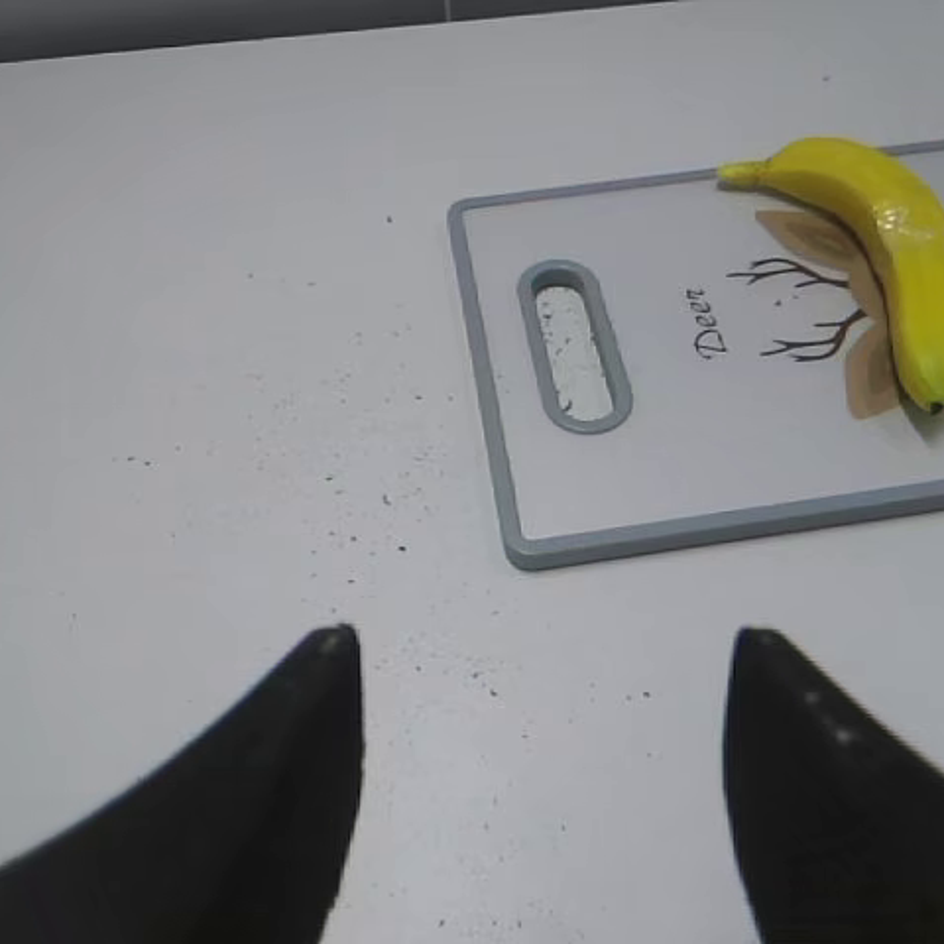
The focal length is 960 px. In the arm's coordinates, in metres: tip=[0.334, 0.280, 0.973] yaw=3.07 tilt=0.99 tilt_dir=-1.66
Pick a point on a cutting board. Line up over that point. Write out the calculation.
Cutting board: at (541, 533)
Where the gripper would land: below the image
Offset right in the image ≈ 0.010 m
Offset up in the image ≈ 0.147 m
Image right, in the arm's axes = (cos(yaw), sin(yaw)) = (cos(3.07), sin(3.07)) = (-0.997, 0.072)
Image up, in the arm's axes = (-sin(yaw), cos(yaw)) = (-0.072, -0.997)
Move = offset right * image right + offset up * image up = 0.010 * (-0.997, 0.072) + 0.147 * (-0.072, -0.997) = (-0.021, -0.146) m
New position = tip + move = (0.334, 0.280) + (-0.021, -0.146) = (0.313, 0.134) m
Distance to move = sqrt((-0.021)^2 + (-0.146)^2) = 0.148 m
Lined up before the move (within 0.02 m)? 0.148 >= 0.02, so no
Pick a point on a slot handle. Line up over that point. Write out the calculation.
Slot handle: at (575, 345)
Where the gripper would land: below the image
Offset right in the image ≈ 0.024 m
Offset up in the image ≈ 0.248 m
Image right, in the arm's axes = (cos(yaw), sin(yaw)) = (cos(3.07), sin(3.07)) = (-0.997, 0.072)
Image up, in the arm's axes = (-sin(yaw), cos(yaw)) = (-0.072, -0.997)
Move = offset right * image right + offset up * image up = 0.024 * (-0.997, 0.072) + 0.248 * (-0.072, -0.997) = (-0.042, -0.246) m
New position = tip + move = (0.334, 0.280) + (-0.042, -0.246) = (0.292, 0.034) m
Distance to move = sqrt((-0.042)^2 + (-0.246)^2) = 0.250 m
Lined up before the move (within 0.02 m)? 0.250 >= 0.02, so no
